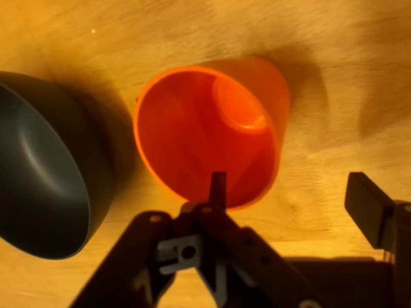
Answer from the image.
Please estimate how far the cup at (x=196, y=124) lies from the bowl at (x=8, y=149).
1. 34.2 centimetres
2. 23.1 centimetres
2
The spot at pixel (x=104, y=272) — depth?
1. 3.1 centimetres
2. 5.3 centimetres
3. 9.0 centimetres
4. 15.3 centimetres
3
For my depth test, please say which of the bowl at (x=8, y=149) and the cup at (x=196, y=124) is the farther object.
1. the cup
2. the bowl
2
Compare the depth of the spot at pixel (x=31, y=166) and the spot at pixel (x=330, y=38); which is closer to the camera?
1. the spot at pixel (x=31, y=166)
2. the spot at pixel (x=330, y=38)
2
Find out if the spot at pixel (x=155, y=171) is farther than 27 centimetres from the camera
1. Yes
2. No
2
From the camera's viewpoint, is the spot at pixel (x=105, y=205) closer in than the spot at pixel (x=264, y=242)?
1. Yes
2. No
2
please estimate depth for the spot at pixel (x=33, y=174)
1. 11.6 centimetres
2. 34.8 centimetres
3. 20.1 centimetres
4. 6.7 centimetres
2
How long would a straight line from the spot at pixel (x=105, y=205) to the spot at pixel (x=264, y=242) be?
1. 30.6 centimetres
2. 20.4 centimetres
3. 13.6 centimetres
2
